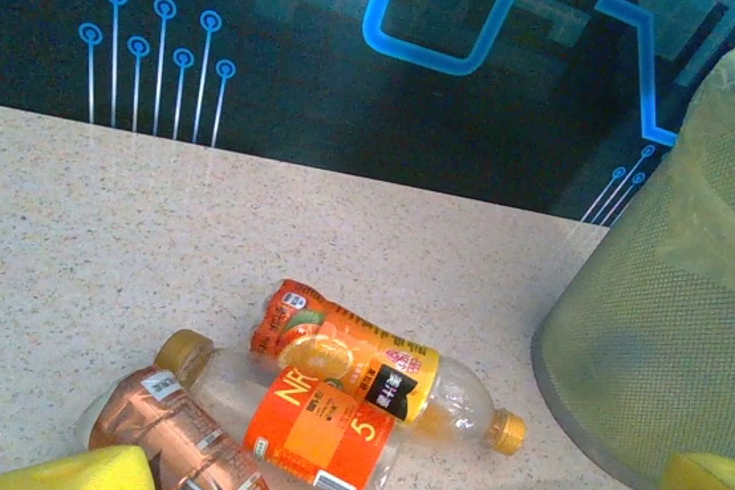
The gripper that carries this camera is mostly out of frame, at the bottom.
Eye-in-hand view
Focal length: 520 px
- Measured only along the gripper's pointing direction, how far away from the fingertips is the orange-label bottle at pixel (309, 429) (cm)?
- Approx. 15.8 centimeters.
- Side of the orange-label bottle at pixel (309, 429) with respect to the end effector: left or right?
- Left.
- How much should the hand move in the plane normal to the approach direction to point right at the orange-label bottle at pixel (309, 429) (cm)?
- 5.4 centimeters to the left; 13.5 centimeters down.
